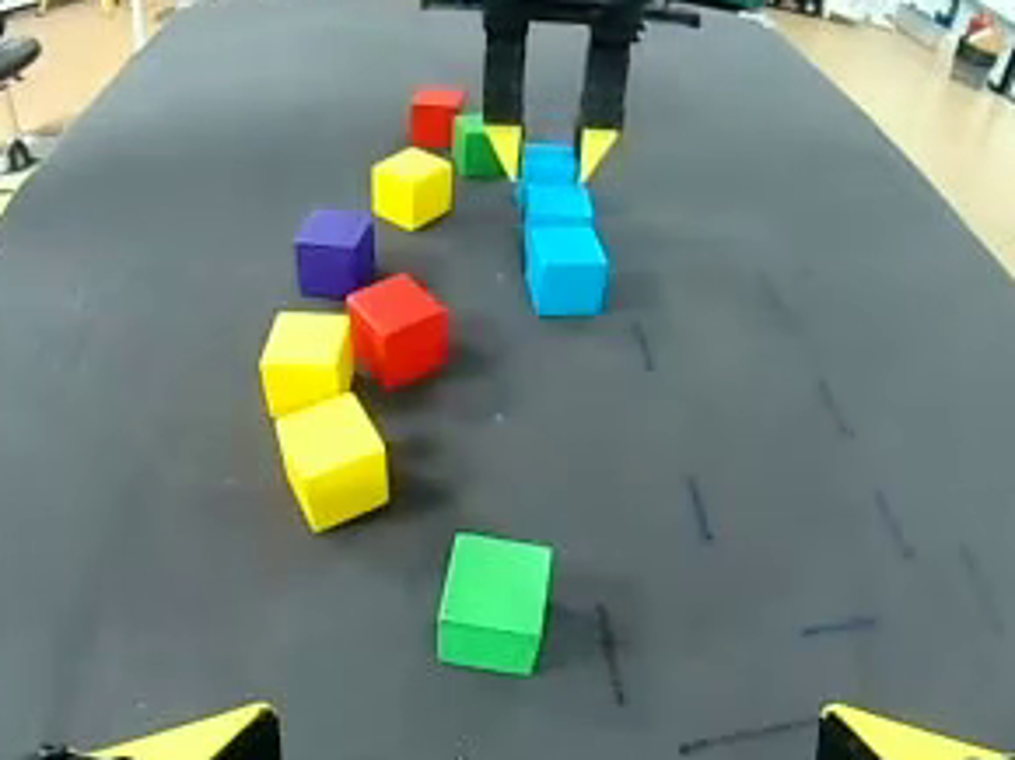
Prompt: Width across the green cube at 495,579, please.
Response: 3.0 cm

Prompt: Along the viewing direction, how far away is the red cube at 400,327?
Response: 27.7 cm

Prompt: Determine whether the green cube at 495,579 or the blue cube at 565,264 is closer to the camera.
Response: the green cube

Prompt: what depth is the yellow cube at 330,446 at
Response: 23.4 cm

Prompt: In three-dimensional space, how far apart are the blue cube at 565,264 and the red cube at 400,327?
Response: 8.3 cm

